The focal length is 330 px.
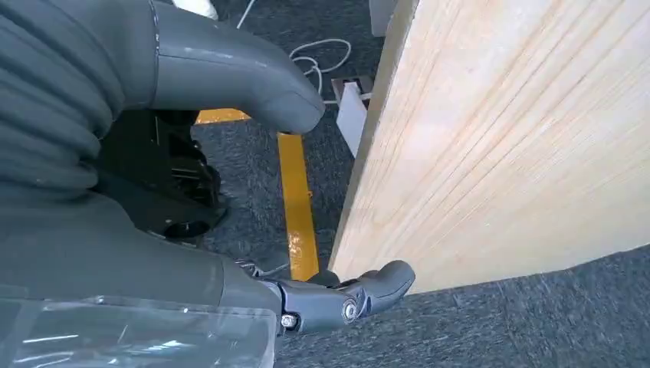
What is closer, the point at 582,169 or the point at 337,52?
the point at 582,169

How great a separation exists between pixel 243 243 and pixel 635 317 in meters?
0.88

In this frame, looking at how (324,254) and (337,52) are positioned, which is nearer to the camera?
(324,254)

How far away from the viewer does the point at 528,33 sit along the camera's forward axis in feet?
0.38

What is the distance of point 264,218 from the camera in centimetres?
77.1

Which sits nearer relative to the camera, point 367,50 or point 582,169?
point 582,169

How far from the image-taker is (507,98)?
147 mm

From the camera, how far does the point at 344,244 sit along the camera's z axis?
30.2cm

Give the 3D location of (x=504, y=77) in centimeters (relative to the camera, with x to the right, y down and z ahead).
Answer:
(7.3, -4.5, 13.4)

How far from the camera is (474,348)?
67.1 centimetres

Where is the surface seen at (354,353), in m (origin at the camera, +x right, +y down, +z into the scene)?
(0.057, 0.328, 0.650)

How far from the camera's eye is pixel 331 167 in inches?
33.59

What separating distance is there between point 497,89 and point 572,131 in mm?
79

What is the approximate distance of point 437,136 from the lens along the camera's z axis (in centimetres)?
16.5

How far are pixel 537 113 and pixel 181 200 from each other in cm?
28.7

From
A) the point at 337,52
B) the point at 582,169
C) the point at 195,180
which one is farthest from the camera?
the point at 337,52

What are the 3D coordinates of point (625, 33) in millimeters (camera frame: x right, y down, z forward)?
(113, -58, 124)

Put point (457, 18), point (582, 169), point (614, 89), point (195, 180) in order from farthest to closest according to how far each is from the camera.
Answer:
point (195, 180), point (582, 169), point (614, 89), point (457, 18)

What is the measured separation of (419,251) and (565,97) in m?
0.25

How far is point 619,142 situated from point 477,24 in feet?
0.55

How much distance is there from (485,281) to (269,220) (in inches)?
19.65

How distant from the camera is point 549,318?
71.0 cm

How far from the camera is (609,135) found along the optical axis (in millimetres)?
195
